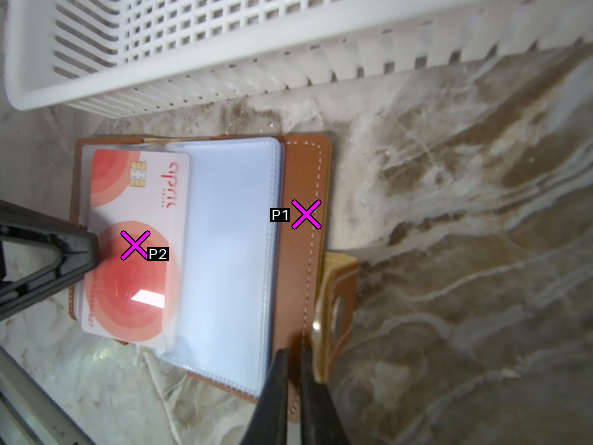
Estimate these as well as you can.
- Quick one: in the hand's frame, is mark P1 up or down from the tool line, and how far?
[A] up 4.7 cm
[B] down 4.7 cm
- [A] up 4.7 cm
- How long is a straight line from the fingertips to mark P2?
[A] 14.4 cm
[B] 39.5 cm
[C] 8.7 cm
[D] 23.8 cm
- [C] 8.7 cm
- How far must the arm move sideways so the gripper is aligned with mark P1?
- Right 0.6 cm.
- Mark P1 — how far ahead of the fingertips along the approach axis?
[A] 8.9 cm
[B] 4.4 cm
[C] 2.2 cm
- [C] 2.2 cm
